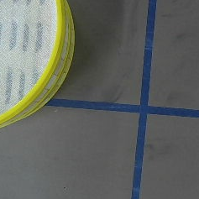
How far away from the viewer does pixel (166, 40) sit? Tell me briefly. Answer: Measured from the camera, pixel (166, 40) is 49.2 cm away.
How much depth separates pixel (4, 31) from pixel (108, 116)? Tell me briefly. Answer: Pixel (108, 116) is more remote from the camera than pixel (4, 31) by 8.5 cm.
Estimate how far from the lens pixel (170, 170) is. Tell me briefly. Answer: Pixel (170, 170) is at a depth of 49.4 cm.
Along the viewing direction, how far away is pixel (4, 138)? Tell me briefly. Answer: The depth of pixel (4, 138) is 49.6 cm.
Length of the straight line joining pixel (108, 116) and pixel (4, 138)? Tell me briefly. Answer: The segment joining pixel (108, 116) and pixel (4, 138) has a length of 13.7 cm.
